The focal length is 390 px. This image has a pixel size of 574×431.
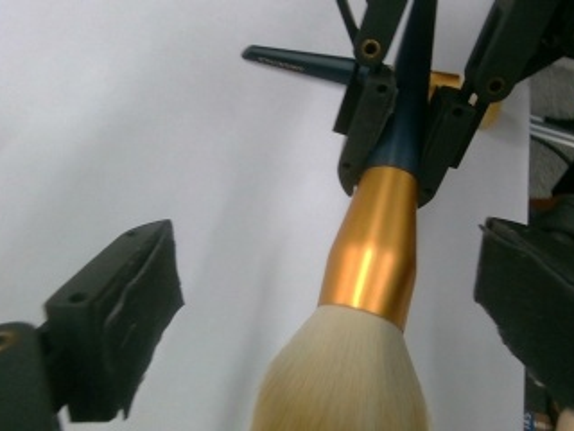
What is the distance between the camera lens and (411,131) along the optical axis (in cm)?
12.0

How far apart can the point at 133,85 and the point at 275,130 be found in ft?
0.31

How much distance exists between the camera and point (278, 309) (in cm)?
18.3

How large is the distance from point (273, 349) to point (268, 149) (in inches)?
4.45

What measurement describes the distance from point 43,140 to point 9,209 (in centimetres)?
4.4

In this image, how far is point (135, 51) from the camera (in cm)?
25.9

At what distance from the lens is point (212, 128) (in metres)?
0.23

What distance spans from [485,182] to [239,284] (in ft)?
0.52

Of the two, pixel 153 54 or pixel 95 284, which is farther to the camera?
pixel 153 54

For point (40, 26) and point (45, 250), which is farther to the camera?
point (40, 26)

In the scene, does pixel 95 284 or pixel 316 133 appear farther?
pixel 316 133

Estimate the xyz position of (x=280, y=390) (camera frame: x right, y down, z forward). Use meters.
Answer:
(-0.001, 0.039, 0.088)

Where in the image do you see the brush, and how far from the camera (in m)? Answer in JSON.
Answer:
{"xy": [370, 261], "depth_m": 0.100}

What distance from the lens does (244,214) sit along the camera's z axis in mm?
207

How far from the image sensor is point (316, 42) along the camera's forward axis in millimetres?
283

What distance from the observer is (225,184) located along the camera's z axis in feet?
0.70

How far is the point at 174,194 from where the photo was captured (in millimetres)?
208

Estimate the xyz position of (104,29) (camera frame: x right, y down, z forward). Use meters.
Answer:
(-0.125, -0.128, 0.267)
